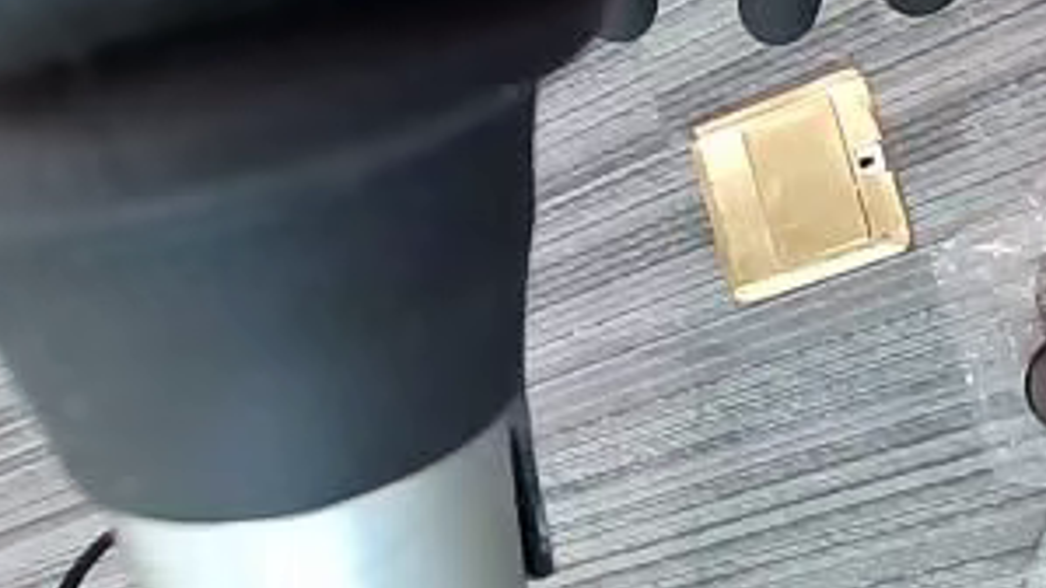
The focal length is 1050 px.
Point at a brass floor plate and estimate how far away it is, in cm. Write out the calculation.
Location: (799, 187)
Opposite edges: (769, 100), (828, 276)
Size in the image = √((828 - 769)² + (276 - 100)²) = 186 px
Real size ≈ 11.3 cm
Distance from the camera = focal length × real size / size in the image = 1050 × 11.3 / 186 = 63.8 cm
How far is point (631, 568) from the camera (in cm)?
66.1
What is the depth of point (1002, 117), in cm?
61.0
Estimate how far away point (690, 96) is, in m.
0.660
